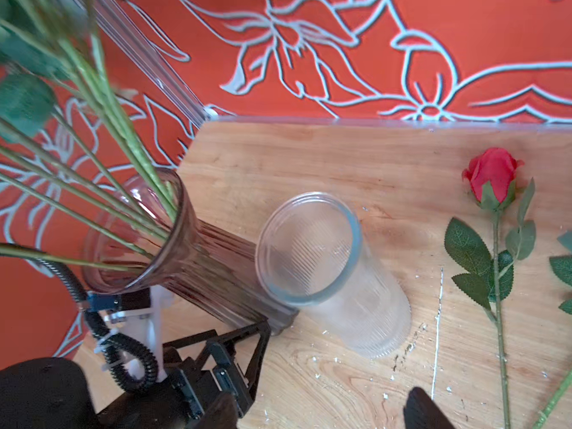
Operator: Do you disagree or agree: the gripper isn't to the right of the red rose at pixel (x=492, y=167) in the wrist camera image.
Robot: agree
Operator: In a horizontally flipped print of this photo, which half, right or left, should you tell a friend to check for the red rose at pixel (x=492, y=167)?
Robot: left
